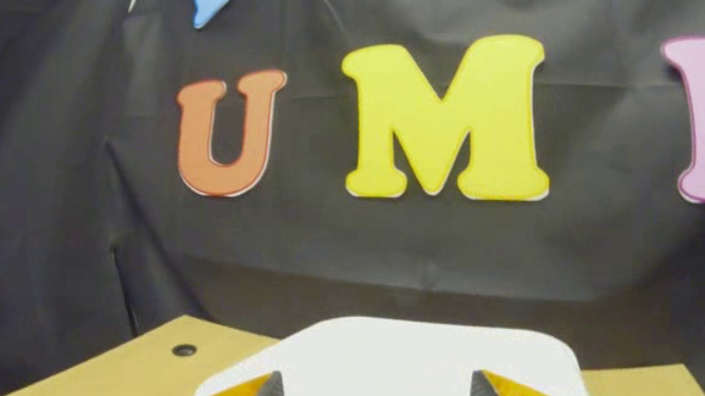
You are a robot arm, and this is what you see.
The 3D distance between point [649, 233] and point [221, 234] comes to 847 mm.
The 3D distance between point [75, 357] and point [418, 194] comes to 1120 mm.
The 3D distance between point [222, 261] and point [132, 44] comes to 797 mm.
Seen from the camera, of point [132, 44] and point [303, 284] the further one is point [132, 44].
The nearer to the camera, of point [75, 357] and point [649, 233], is point [649, 233].
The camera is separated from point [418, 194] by 650 mm.
